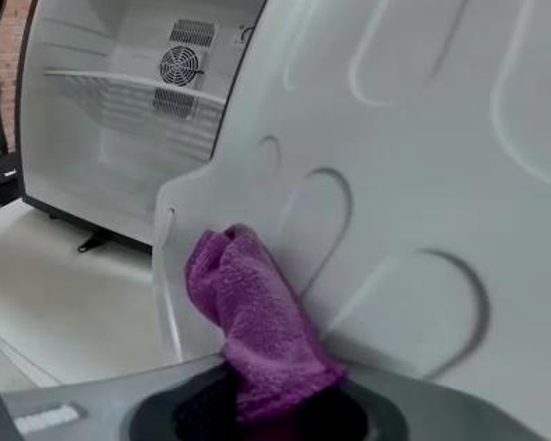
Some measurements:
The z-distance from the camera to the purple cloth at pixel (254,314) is 89 mm.
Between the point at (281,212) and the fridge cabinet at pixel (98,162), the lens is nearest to the point at (281,212).
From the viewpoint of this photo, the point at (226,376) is 71 mm away.
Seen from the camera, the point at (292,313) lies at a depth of 89 mm.
